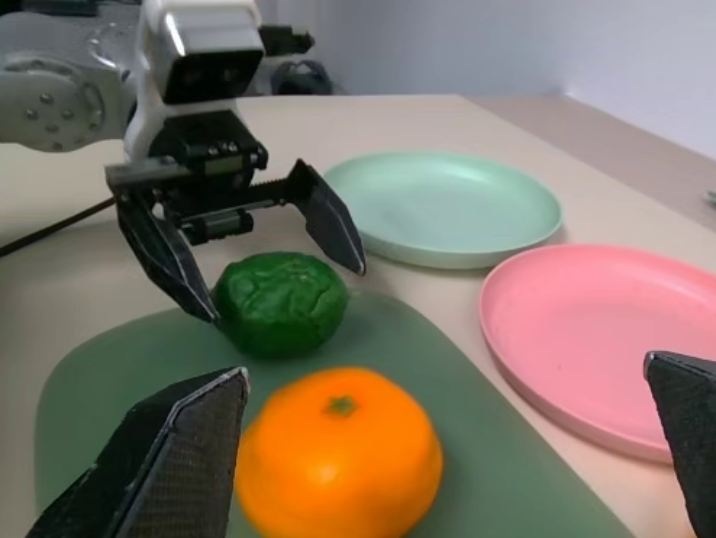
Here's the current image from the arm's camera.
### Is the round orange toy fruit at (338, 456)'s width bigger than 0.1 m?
no

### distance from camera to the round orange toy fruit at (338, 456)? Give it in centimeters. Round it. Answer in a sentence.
The round orange toy fruit at (338, 456) appears at a camera distance of 19 cm.

